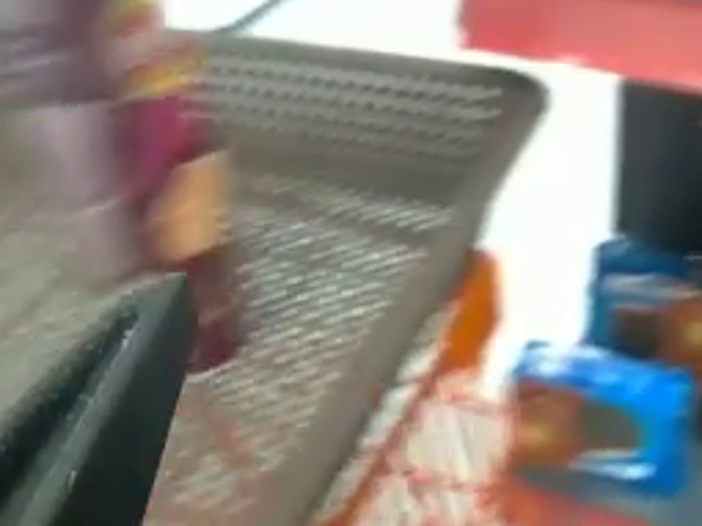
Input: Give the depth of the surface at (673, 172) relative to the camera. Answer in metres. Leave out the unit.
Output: 0.747
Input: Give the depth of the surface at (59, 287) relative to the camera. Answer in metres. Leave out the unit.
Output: 0.502
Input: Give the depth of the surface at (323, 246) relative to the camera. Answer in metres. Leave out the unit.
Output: 0.502
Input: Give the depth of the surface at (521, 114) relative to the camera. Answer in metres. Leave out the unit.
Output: 0.470
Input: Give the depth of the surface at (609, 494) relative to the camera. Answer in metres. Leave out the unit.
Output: 0.669
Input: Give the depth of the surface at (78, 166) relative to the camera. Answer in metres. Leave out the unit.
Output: 0.358
